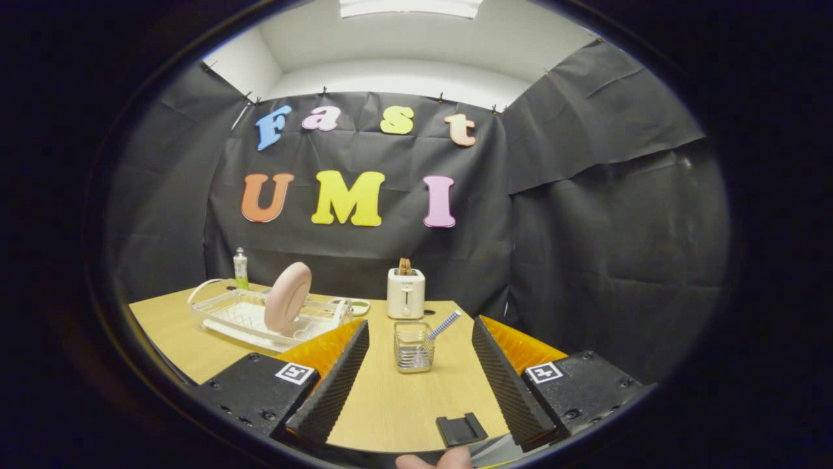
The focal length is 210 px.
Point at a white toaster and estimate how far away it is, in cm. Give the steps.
Pixel: (406, 285)
Edge pixels: (387, 293), (423, 293)
Apparent size = 423 - 387 = 36 px
Actual size ≈ 11.7 cm
Depth = focal length · actual size / apparent size = 210 · 11.7 / 36 = 68.2 cm
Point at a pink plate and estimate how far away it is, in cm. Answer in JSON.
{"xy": [287, 295], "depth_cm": 35.0}
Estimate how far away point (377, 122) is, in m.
1.027
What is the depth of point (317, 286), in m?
0.911
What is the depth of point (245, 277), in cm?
59.8
